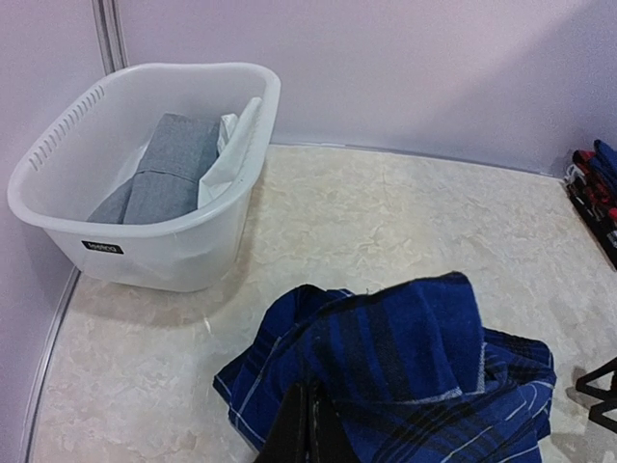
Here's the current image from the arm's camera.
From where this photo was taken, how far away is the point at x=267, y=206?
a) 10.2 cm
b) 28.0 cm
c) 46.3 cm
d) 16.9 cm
c

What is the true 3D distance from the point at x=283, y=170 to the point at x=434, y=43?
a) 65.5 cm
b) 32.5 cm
b

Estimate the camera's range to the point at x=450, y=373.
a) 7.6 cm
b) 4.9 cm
a

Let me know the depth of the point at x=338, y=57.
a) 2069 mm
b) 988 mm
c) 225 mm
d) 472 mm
d

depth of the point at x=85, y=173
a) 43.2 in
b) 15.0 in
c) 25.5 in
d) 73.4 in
b

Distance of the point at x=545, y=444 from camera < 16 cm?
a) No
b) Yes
a

